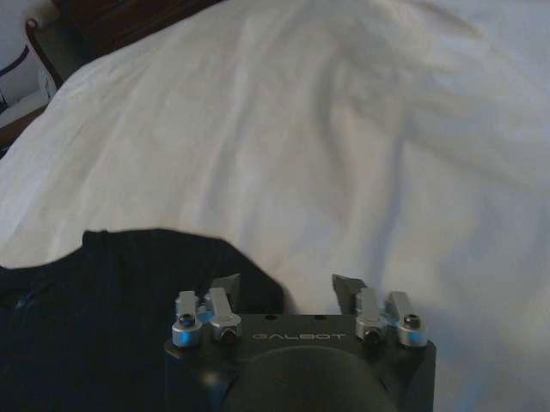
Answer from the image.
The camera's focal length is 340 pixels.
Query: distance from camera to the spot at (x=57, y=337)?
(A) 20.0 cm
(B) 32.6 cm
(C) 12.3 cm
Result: B
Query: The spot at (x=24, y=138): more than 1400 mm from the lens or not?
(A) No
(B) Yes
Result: A
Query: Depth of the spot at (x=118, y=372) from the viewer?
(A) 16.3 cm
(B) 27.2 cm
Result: B
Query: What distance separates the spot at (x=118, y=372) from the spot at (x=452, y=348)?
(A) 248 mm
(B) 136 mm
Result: A
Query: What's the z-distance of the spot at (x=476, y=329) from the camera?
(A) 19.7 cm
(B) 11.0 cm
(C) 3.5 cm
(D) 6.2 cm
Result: A
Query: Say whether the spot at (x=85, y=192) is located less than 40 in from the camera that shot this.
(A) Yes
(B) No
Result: A
